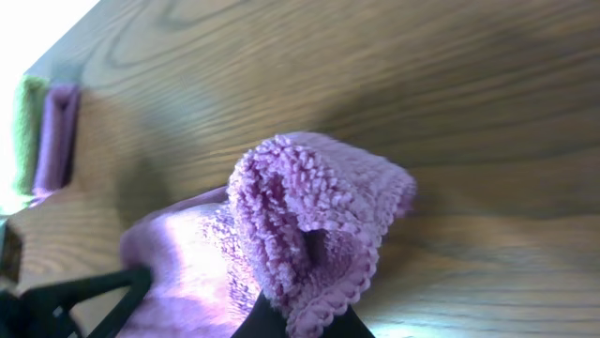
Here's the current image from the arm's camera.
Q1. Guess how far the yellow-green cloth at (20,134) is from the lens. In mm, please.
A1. Roughly 360 mm from the viewpoint.

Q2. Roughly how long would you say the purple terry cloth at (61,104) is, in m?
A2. close to 0.147 m

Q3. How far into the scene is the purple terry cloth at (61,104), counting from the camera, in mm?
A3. About 391 mm from the camera.

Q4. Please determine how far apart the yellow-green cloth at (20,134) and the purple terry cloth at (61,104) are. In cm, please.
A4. ~5.8 cm

